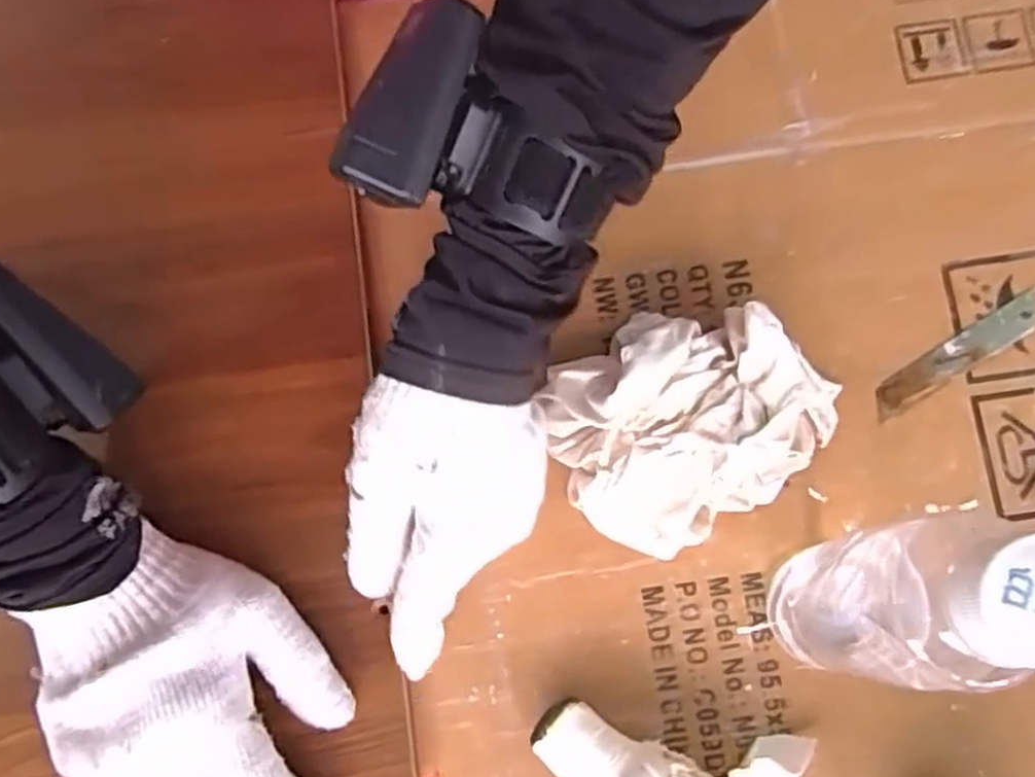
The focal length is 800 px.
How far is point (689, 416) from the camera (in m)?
0.330
